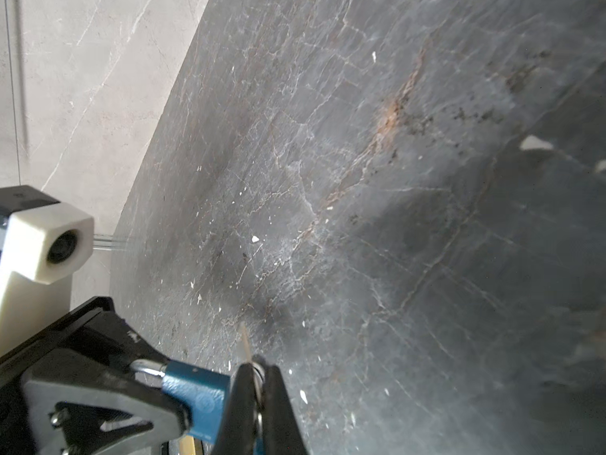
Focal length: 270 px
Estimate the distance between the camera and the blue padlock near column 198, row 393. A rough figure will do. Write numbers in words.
thirteen centimetres
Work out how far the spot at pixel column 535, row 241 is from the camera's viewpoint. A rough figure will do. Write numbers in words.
ten centimetres
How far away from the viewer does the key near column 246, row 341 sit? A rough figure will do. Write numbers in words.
twenty centimetres
